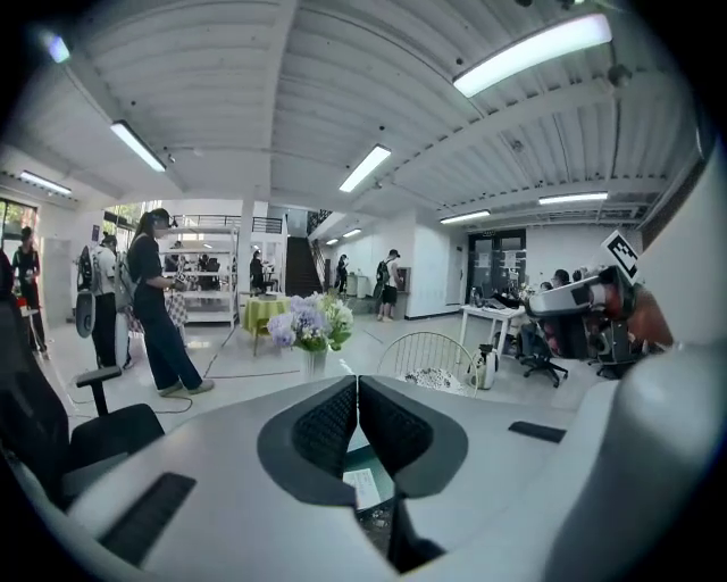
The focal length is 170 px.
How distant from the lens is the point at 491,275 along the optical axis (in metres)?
4.389

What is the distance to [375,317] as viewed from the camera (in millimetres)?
4235

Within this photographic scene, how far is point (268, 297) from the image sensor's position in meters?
1.966

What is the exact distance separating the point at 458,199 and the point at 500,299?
97.31 inches

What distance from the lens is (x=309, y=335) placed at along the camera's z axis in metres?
0.335

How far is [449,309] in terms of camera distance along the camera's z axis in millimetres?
4806

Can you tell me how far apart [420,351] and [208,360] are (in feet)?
9.488

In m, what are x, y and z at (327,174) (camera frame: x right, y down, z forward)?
(-0.573, -2.147, 2.762)

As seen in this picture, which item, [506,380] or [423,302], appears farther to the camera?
[423,302]

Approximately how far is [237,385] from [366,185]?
12.484ft

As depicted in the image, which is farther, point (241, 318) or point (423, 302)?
point (423, 302)

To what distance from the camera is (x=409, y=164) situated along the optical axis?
2236mm

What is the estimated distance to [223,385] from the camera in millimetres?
1254

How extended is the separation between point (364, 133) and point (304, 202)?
2244 mm

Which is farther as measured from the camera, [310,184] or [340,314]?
[310,184]

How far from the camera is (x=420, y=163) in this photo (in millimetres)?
2062

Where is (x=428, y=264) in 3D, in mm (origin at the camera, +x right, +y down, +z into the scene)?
(1806, -701, 4222)
